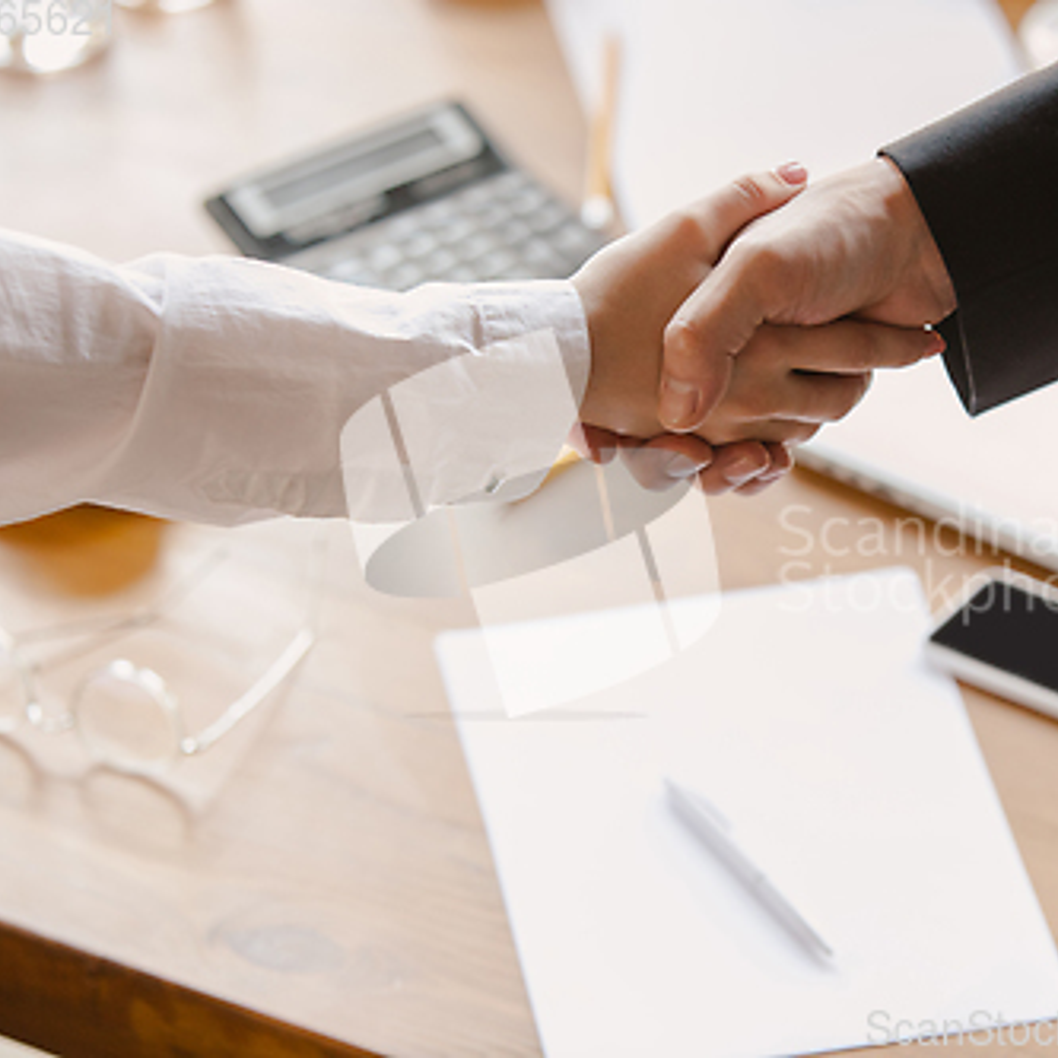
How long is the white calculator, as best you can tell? 20.2 cm.
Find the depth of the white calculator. 113.7 cm.
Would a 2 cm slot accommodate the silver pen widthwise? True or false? True.
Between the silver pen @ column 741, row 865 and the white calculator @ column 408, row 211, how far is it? 43.0 cm.
